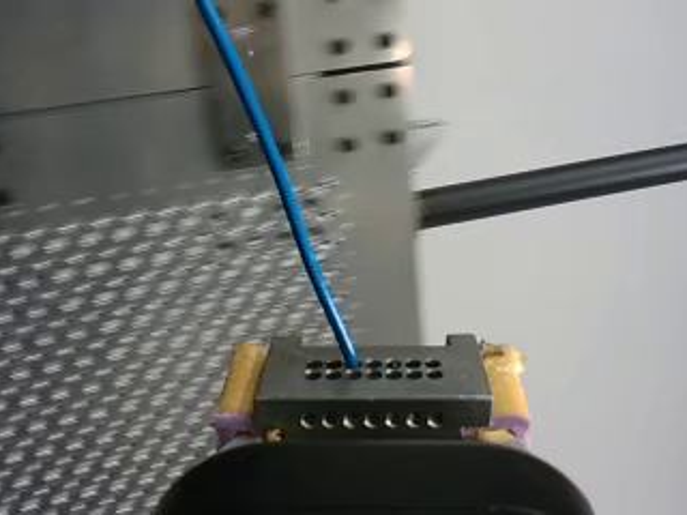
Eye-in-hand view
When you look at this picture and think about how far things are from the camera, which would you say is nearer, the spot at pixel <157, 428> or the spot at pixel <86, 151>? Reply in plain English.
The spot at pixel <86, 151> is nearer the lens.
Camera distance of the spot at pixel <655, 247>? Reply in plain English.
It's about 51.9cm away.
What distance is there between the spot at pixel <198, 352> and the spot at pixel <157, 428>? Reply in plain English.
roughly 6.2cm
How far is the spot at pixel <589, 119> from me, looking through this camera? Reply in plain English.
Depth: 48.0cm.
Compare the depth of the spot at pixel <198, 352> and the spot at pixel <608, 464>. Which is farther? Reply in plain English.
Probably the spot at pixel <608, 464>.
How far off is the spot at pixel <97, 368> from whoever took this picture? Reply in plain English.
43.3cm from the camera.
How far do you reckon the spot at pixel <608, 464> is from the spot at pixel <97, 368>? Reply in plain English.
Best guess: 44.9cm.
